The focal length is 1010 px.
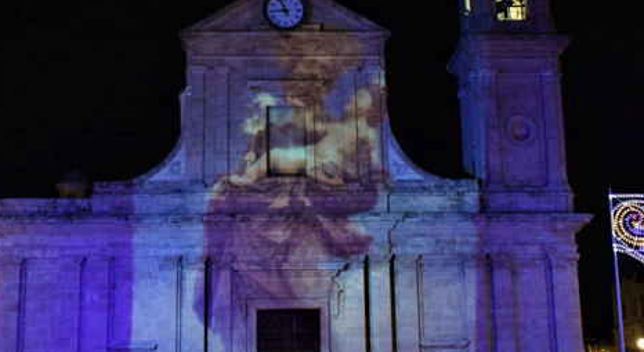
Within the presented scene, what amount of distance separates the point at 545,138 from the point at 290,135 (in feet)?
26.1

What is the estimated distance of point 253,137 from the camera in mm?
31700

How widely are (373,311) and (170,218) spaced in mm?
6709

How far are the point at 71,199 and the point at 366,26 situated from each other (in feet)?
35.2

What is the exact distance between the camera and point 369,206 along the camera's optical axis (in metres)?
30.8

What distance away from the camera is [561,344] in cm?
3017

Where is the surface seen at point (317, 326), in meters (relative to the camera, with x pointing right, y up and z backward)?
(-0.15, -4.59, -30.64)

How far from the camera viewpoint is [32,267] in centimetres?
3019

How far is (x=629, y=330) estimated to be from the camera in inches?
2502

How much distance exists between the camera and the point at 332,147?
3180 centimetres

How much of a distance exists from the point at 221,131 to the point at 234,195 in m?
2.17

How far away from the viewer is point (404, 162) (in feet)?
104

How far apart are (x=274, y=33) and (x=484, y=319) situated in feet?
36.1

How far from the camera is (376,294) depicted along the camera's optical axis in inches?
1194

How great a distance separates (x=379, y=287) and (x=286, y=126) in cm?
594

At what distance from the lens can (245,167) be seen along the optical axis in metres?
31.5

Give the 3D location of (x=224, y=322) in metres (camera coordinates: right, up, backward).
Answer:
(-2.93, -4.40, -30.14)

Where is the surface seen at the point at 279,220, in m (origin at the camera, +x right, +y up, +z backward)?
(-1.28, -1.34, -30.45)
